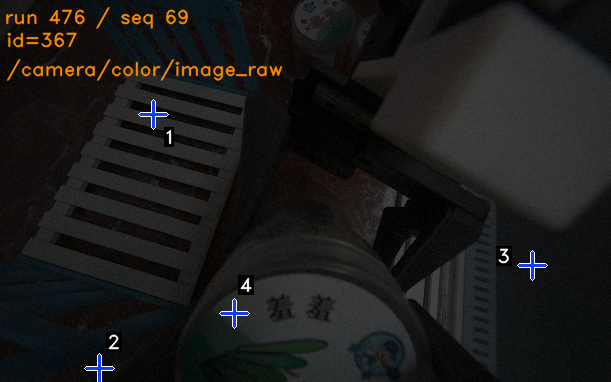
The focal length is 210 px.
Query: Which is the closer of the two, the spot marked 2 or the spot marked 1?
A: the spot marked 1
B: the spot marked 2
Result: B
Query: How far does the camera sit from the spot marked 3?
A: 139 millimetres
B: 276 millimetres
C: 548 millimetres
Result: B
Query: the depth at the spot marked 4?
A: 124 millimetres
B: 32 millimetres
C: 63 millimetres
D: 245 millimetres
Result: C
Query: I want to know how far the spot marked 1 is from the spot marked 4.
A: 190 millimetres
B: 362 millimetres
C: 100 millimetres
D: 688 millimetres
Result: B
